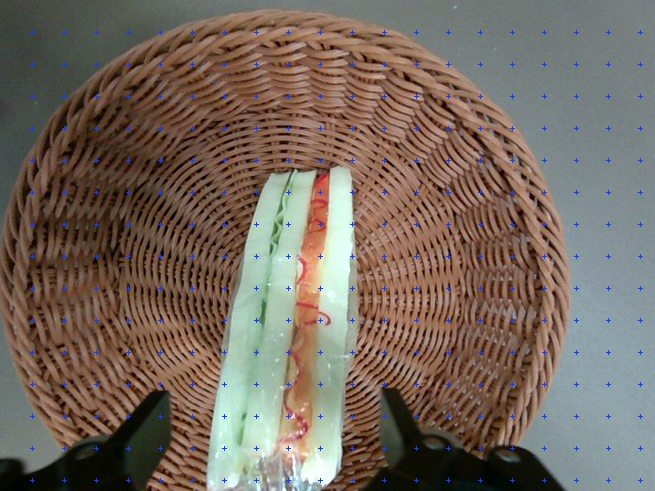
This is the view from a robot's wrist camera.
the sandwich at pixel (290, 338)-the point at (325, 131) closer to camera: The sandwich at pixel (290, 338).
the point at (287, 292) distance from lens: 166 millimetres.
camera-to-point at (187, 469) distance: 243 millimetres.
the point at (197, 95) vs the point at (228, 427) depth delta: 65 millimetres.
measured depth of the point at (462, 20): 230 millimetres.
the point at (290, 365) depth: 150 millimetres.
